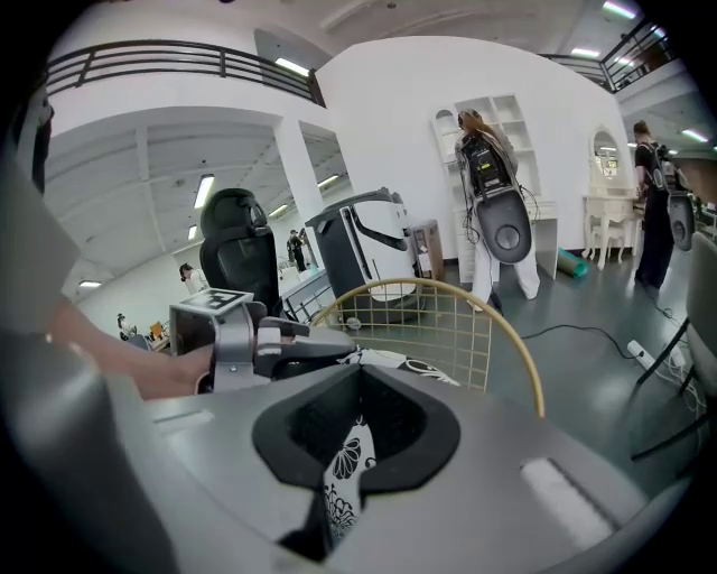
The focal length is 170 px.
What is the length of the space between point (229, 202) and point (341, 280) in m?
0.964

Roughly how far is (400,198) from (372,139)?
0.984 metres

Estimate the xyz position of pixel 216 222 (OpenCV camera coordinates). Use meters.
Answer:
(-0.450, -0.191, 0.415)

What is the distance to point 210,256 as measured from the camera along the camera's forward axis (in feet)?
1.127

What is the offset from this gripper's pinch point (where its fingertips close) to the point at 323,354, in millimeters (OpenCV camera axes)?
(-29, 15, 45)

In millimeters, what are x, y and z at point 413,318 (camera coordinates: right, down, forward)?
(441, 296, 1370)

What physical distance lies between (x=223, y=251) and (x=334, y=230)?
86.9 centimetres

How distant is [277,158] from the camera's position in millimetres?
2323

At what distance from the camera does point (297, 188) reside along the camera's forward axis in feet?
5.471

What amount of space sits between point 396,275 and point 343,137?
2.308 metres

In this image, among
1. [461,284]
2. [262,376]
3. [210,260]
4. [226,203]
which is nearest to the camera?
[262,376]

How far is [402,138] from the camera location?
5.409ft

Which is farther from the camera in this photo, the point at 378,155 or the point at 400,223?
the point at 378,155

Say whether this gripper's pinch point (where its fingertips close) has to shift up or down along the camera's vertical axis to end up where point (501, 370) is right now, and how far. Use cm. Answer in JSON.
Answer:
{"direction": "down", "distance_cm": 41.9}

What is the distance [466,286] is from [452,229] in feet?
2.523

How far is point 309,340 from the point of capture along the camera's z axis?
14.7 cm

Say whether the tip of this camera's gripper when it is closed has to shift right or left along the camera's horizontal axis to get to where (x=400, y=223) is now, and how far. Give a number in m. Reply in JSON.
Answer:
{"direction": "right", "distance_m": 0.300}

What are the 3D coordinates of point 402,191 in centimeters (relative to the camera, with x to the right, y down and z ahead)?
(52.7, -118.2, 197.0)

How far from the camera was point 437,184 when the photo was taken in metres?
1.704

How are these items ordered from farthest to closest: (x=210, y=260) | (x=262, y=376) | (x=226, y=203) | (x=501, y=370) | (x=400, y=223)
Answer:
(x=400, y=223) → (x=501, y=370) → (x=226, y=203) → (x=210, y=260) → (x=262, y=376)

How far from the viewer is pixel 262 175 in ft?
9.691

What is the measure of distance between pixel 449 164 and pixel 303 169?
5.190 feet

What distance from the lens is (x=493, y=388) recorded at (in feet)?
2.113

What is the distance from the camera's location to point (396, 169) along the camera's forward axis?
1887 mm

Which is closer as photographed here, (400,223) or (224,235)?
(224,235)

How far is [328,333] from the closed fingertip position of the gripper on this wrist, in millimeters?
68
